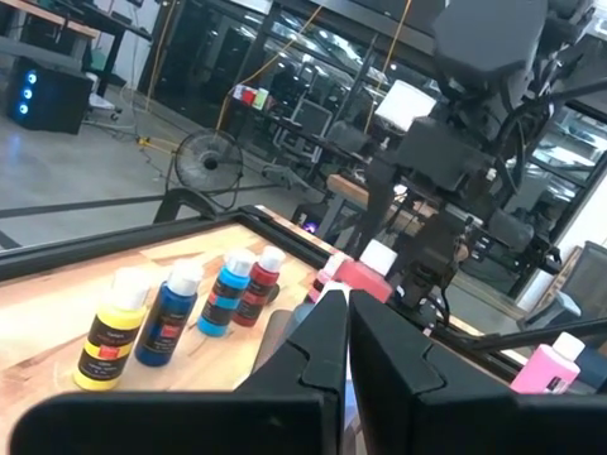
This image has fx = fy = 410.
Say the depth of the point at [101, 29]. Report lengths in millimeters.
I'd estimate 3578 millimeters.
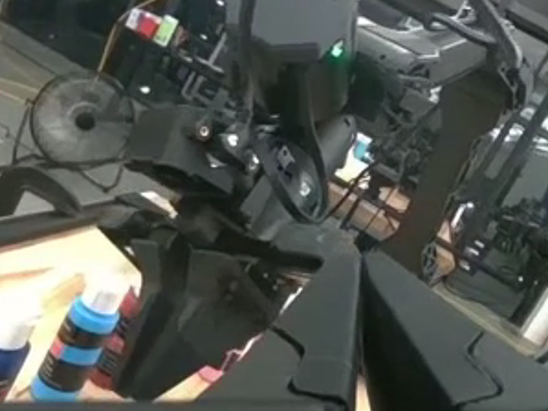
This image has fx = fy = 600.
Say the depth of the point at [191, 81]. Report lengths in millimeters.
I'd estimate 3758 millimeters.
